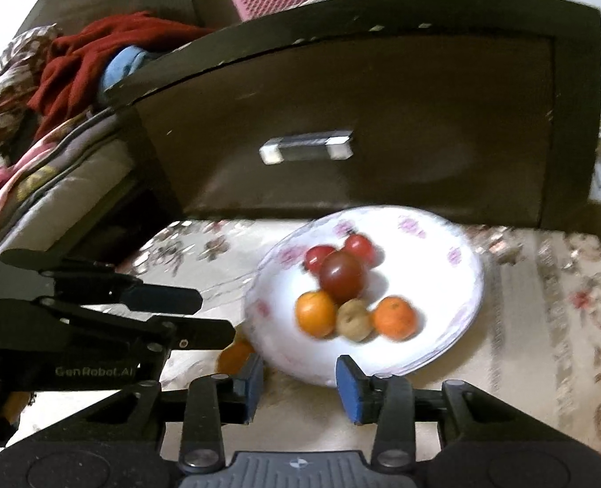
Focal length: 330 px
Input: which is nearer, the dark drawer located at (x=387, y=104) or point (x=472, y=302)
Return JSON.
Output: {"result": "point (x=472, y=302)"}
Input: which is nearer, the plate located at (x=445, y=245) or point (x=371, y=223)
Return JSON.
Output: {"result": "plate located at (x=445, y=245)"}
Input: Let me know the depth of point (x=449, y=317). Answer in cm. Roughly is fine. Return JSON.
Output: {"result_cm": 20}
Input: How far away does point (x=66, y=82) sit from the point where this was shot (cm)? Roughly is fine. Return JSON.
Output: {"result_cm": 40}
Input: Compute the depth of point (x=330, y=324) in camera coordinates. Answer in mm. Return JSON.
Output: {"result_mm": 225}
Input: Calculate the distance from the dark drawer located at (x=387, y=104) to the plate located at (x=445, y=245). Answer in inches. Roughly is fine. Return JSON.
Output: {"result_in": 5}
